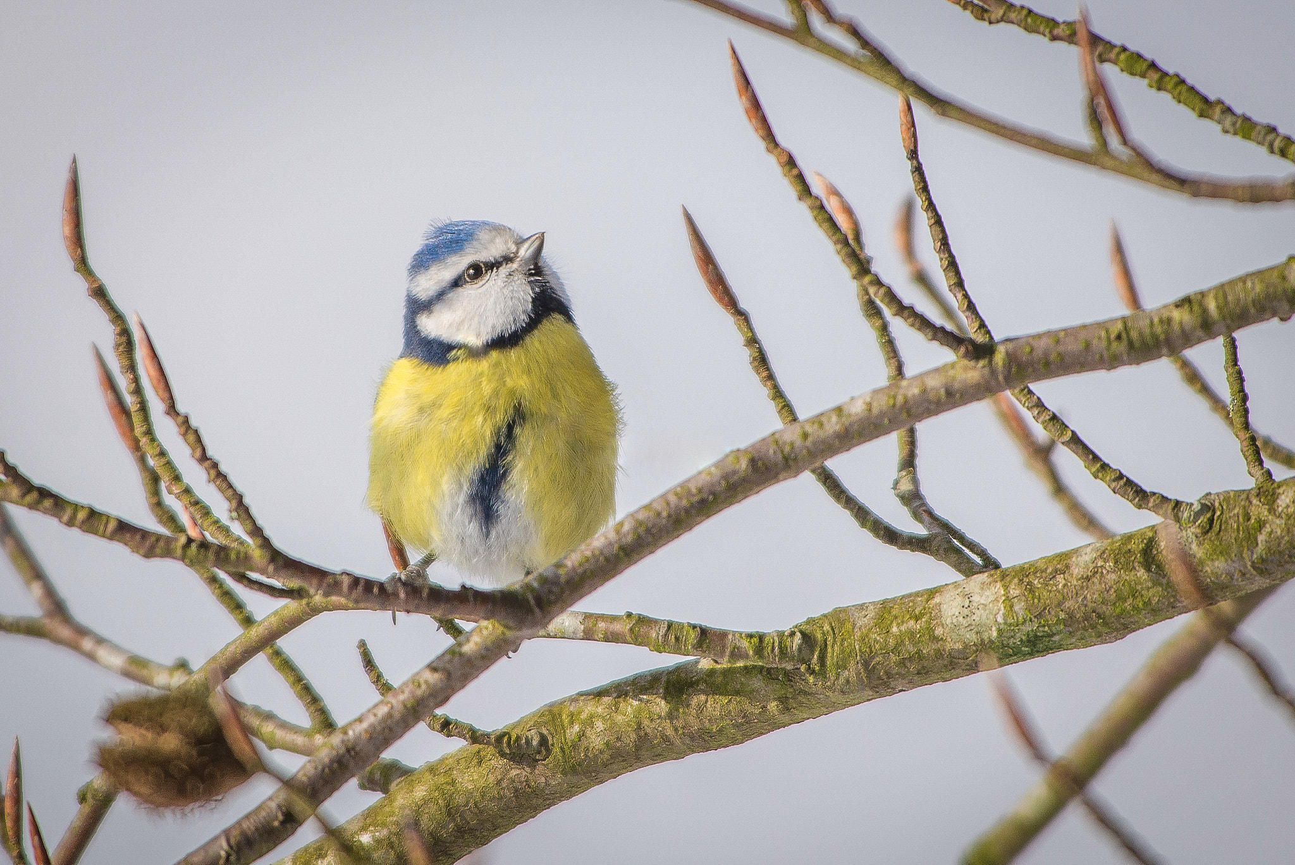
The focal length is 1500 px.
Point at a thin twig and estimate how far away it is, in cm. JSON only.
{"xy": [907, 436], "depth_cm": 39.8}
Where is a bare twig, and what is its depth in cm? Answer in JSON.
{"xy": [129, 367], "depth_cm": 31.6}
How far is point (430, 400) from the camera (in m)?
0.48
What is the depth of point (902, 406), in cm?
31.1
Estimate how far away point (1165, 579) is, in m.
0.33
